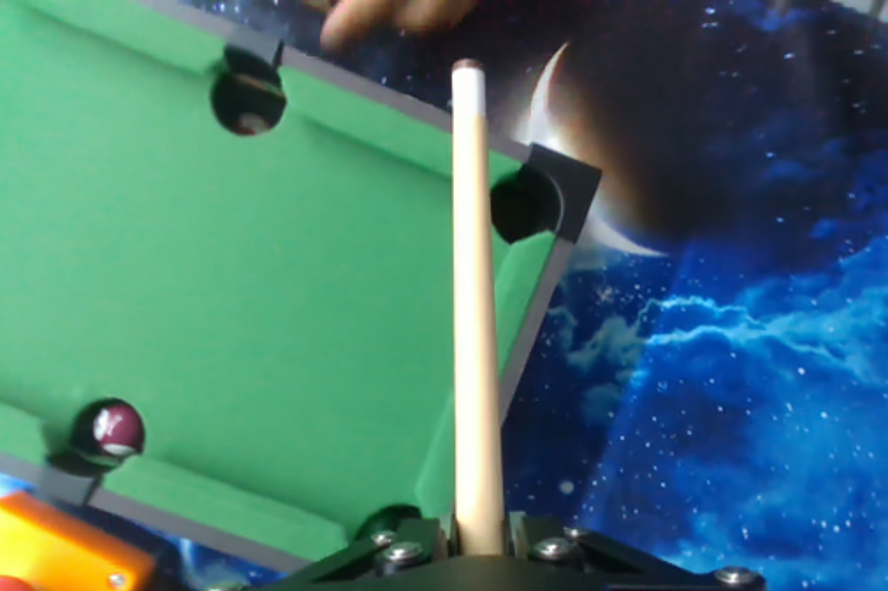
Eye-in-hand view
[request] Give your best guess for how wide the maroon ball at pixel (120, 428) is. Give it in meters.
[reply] 0.023 m
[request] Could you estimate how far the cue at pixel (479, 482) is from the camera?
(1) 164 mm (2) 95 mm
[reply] 1
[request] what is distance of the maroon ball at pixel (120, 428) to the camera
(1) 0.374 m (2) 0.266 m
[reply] 1
